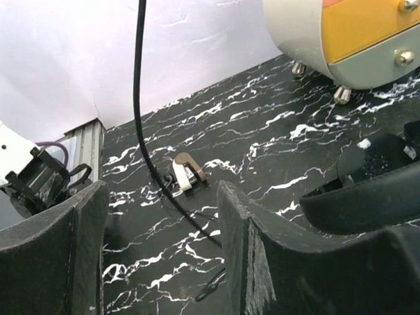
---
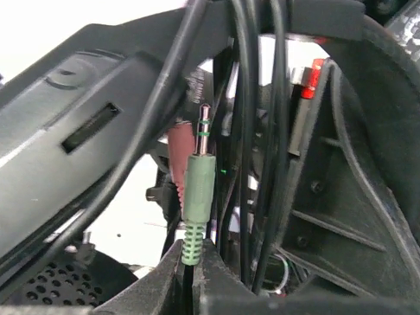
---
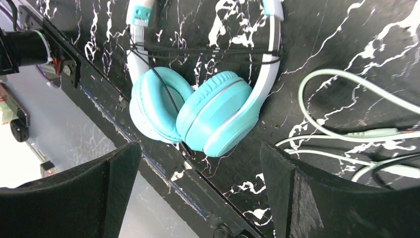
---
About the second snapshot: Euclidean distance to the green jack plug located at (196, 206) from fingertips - 3cm
